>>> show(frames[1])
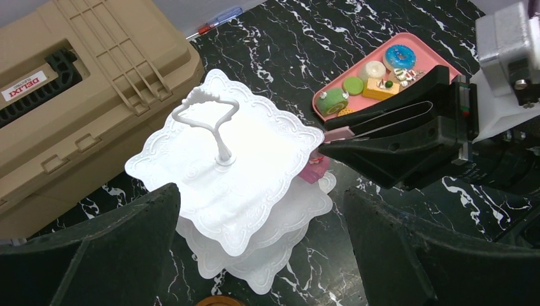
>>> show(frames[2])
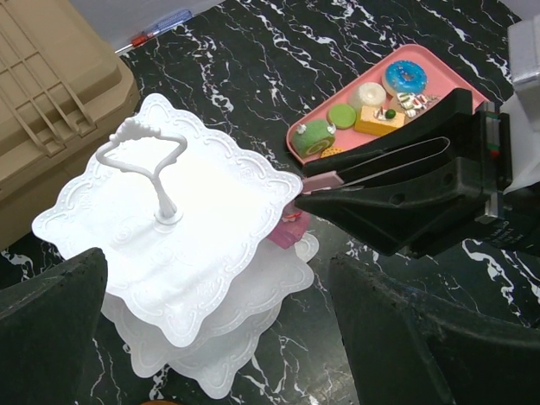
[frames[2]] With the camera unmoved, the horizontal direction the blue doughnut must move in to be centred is left.
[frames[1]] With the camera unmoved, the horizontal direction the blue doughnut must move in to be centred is left.
